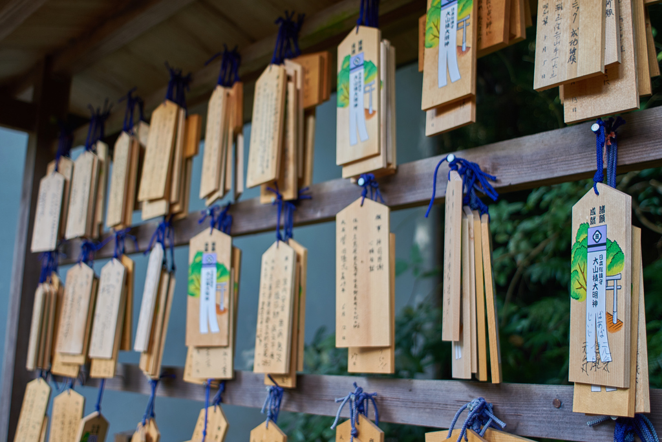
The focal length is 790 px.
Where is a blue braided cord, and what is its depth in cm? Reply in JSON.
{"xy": [273, 402], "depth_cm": 100.5}
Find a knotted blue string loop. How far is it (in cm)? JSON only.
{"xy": [468, 183], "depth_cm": 87.9}
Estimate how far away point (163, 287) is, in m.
1.148
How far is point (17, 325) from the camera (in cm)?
137.9
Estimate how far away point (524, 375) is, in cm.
141.6
